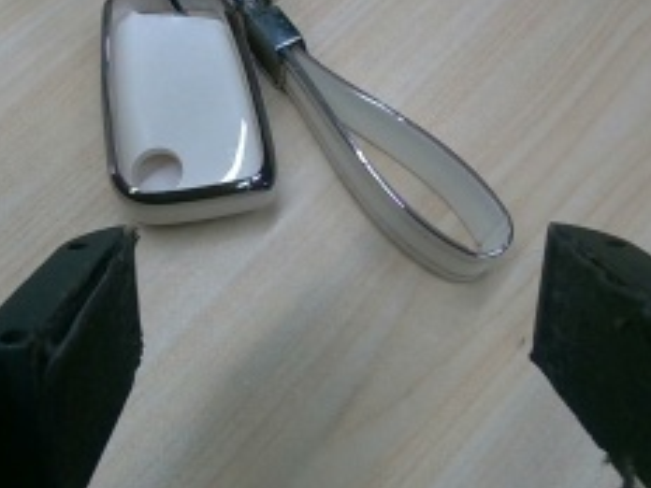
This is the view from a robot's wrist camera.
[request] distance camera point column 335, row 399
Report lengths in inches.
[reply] 6 inches.
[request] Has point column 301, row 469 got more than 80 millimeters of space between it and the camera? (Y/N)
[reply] Y.
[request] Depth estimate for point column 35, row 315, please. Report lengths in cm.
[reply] 7 centimeters.
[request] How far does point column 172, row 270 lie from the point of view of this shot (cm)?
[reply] 15 centimeters.
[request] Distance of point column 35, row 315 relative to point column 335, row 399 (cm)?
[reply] 9 centimeters.
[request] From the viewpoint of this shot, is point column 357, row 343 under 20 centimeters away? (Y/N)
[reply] Y.
